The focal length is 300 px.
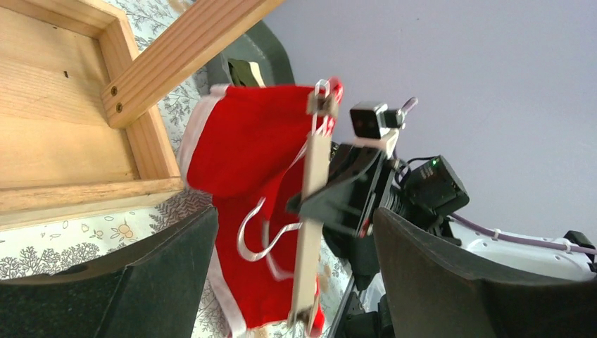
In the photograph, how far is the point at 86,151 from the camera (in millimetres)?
307

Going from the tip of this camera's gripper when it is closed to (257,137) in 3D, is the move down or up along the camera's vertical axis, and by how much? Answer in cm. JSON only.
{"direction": "up", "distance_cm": 5.7}

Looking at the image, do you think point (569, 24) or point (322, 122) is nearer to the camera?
point (322, 122)

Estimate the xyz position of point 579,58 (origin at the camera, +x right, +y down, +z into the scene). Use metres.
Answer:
(0.578, -0.234, 0.622)

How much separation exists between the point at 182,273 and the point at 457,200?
35.8 centimetres

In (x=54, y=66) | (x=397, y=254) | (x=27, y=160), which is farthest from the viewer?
(x=54, y=66)

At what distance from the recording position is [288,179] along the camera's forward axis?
13.05 inches

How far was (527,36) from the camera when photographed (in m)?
0.644

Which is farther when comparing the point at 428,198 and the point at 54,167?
the point at 428,198

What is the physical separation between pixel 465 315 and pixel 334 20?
828 millimetres

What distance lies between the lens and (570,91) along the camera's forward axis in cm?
64.0

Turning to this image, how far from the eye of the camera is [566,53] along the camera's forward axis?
627mm

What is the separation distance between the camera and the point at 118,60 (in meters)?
0.356

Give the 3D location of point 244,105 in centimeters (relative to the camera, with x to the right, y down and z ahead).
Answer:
(-6.1, -7.4, 33.6)

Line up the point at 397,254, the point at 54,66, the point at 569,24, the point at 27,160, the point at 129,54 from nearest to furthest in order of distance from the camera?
the point at 397,254
the point at 27,160
the point at 54,66
the point at 129,54
the point at 569,24

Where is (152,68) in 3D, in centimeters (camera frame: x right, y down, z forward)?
(-14.9, -10.4, 30.4)

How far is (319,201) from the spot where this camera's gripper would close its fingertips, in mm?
154

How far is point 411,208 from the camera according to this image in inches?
15.46

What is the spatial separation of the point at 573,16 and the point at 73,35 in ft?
2.862

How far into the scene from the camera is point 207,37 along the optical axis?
269mm

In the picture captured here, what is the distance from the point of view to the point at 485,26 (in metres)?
0.667

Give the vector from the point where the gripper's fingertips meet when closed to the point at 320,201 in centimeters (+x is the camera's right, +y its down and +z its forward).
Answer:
(2.3, 1.0, 15.3)

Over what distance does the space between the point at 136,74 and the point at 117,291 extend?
309 millimetres

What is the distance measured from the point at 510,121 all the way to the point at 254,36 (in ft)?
2.116

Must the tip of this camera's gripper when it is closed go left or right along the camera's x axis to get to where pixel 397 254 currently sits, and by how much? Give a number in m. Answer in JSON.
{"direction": "right", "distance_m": 0.038}

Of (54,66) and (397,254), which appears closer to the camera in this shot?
(397,254)

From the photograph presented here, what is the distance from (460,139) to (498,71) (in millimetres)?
170
